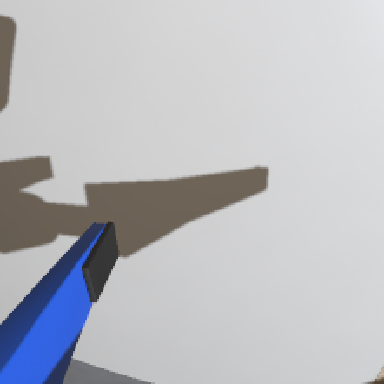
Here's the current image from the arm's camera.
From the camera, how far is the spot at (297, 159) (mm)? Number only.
184
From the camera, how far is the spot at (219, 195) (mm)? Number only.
201
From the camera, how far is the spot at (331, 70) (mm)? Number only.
161
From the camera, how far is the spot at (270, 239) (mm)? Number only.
210
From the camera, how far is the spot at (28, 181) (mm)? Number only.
218
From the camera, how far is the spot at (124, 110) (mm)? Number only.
187
